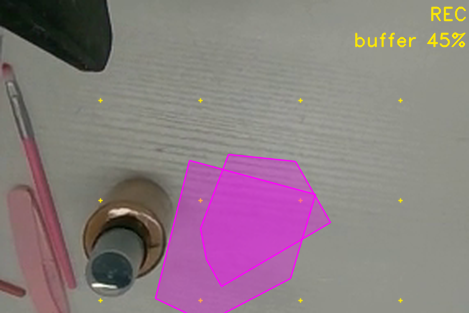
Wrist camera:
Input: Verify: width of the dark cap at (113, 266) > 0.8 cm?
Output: yep
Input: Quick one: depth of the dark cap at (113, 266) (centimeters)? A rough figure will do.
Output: 24
